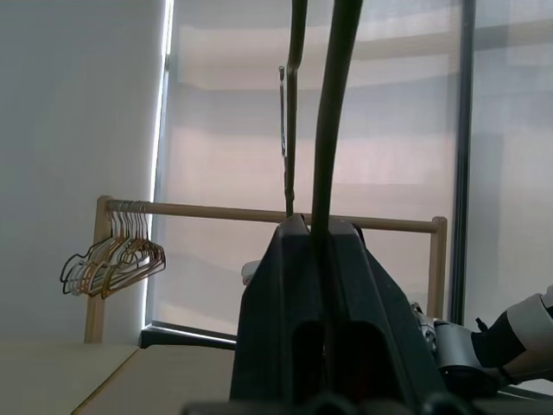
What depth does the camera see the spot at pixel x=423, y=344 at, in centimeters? 6.5 cm.
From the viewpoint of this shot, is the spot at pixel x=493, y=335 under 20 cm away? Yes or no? No.
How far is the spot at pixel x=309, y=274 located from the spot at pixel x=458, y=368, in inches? 17.0 in.
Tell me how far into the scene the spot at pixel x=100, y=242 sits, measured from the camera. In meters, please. 0.780 m.
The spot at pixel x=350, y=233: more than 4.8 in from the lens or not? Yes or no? No.
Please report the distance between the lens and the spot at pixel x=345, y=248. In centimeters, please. 7.3 cm.
